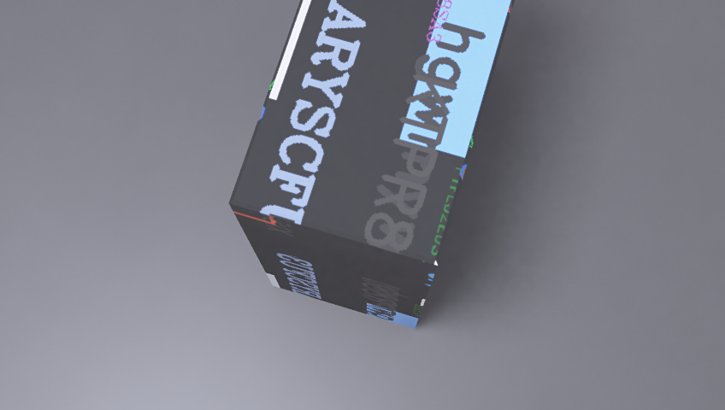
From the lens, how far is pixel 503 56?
303mm

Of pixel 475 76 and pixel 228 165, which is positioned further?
pixel 228 165

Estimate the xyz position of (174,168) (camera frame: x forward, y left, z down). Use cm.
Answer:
(29.4, 5.7, -1.1)

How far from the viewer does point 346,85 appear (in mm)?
199

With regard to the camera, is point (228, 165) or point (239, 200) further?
point (228, 165)

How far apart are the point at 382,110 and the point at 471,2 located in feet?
0.101

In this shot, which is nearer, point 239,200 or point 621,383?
point 239,200

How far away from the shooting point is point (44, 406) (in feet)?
0.906

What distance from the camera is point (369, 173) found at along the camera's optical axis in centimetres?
19.4

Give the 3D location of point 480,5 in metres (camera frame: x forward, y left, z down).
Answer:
(0.203, -0.025, -0.042)

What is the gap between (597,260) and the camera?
11.28 inches

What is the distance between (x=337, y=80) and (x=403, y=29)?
0.018m

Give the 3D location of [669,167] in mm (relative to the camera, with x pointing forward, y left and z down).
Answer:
(294, -94, -11)

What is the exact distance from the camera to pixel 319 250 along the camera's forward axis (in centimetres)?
21.2

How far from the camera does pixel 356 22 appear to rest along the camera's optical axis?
20.2 cm

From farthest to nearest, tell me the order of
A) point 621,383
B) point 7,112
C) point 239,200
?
point 7,112 > point 621,383 > point 239,200

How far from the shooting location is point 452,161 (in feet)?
0.638

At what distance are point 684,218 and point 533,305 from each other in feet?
0.176

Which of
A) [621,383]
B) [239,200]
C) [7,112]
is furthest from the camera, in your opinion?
[7,112]

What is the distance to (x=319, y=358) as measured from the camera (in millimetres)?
279

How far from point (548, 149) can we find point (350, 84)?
114 mm

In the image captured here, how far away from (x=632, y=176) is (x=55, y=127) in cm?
17.8

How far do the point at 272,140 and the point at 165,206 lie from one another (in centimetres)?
10.5
